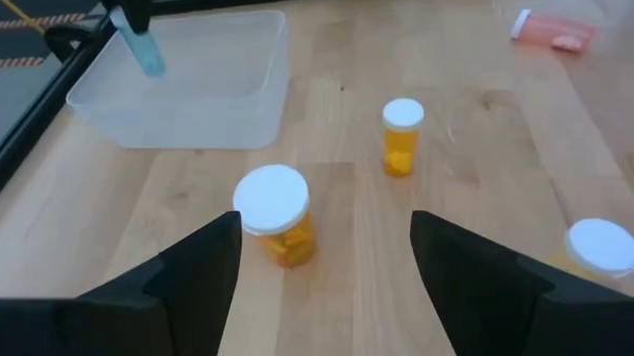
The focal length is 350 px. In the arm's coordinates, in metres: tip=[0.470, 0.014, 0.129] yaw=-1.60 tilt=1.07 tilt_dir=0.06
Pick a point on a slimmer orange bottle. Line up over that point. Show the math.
Slimmer orange bottle: pixel (403, 134)
Spot straight below the gripper: (349, 338)
Offset right in the image ≈ 0.050 m
Offset up in the image ≈ 0.111 m
Image right, in the arm's axes = (cos(yaw), sin(yaw)) = (cos(-1.60), sin(-1.60)) = (-0.029, -1.000)
Image up, in the arm's axes = (-sin(yaw), cos(yaw)) = (1.000, -0.029)
Move = offset right × image right + offset up × image up = 0.050 × (-0.029, -1.000) + 0.111 × (1.000, -0.029) = (0.110, -0.053) m
Goal = tip + move = (0.470, 0.014) + (0.110, -0.053) = (0.580, -0.039) m
Distance to move = √(0.110² + (-0.053)²) = 0.122 m
Lined up before the move (within 0.02 m)? 0.122 ≥ 0.02, so no
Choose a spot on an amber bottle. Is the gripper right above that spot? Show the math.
Amber bottle: pixel (276, 213)
Spot straight below the gripper: (349, 338)
Offset right in the image ≈ -0.032 m
Offset up in the image ≈ 0.050 m
Image right, in the arm's axes = (cos(yaw), sin(yaw)) = (cos(-1.60), sin(-1.60)) = (-0.029, -1.000)
Image up, in the arm's axes = (-sin(yaw), cos(yaw)) = (1.000, -0.029)
Move = offset right × image right + offset up × image up = -0.032 × (-0.029, -1.000) + 0.050 × (1.000, -0.029) = (0.051, 0.031) m
Goal = tip + move = (0.470, 0.014) + (0.051, 0.031) = (0.521, 0.045) m
Distance to move = √(0.051² + 0.031²) = 0.060 m
Lined up (within 0.02 m)? 0.060 ≥ 0.02, so no
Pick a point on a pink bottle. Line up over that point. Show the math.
Pink bottle: pixel (554, 30)
Spot straight below the gripper: (349, 338)
Offset right in the image ≈ 0.217 m
Offset up in the image ≈ 0.245 m
Image right, in the arm's axes = (cos(yaw), sin(yaw)) = (cos(-1.60), sin(-1.60)) = (-0.029, -1.000)
Image up, in the arm's axes = (-sin(yaw), cos(yaw)) = (1.000, -0.029)
Move = offset right × image right + offset up × image up = 0.217 × (-0.029, -1.000) + 0.245 × (1.000, -0.029) = (0.239, -0.224) m
Goal = tip + move = (0.470, 0.014) + (0.239, -0.224) = (0.709, -0.210) m
Distance to move = √(0.239² + (-0.224)²) = 0.328 m
Lined up before the move (within 0.02 m)? 0.328 ≥ 0.02, so no
